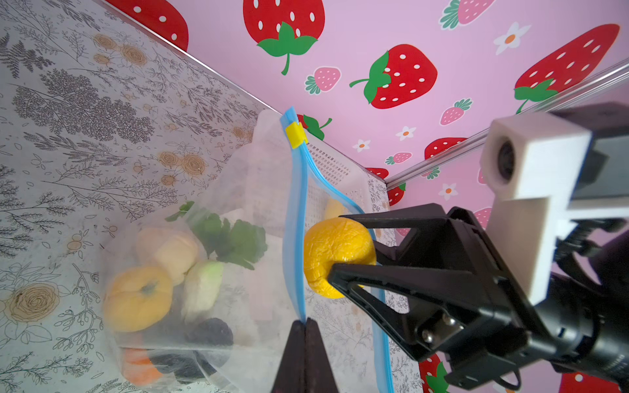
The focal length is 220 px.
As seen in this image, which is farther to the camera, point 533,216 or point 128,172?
point 128,172

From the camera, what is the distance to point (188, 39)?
19.57 inches

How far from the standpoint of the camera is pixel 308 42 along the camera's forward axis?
1.672ft

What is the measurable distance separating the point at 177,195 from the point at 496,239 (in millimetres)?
429

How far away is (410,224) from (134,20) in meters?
0.645

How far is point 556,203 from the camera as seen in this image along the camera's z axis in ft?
0.316

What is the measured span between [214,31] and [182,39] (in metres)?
0.078

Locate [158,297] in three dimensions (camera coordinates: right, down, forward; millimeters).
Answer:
(-164, 95, 245)

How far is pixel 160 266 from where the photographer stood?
26.9 centimetres

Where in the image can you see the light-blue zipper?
(294, 210)

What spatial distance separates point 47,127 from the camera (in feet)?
1.007

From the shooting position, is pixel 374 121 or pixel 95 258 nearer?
pixel 95 258

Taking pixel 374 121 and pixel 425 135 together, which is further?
pixel 425 135

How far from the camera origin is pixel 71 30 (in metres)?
0.365

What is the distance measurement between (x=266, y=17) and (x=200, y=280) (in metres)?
0.502

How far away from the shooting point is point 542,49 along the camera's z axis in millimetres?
528

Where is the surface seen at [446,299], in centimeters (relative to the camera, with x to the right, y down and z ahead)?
(7.3, 4.5, 11.4)

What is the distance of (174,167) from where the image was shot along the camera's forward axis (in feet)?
1.315
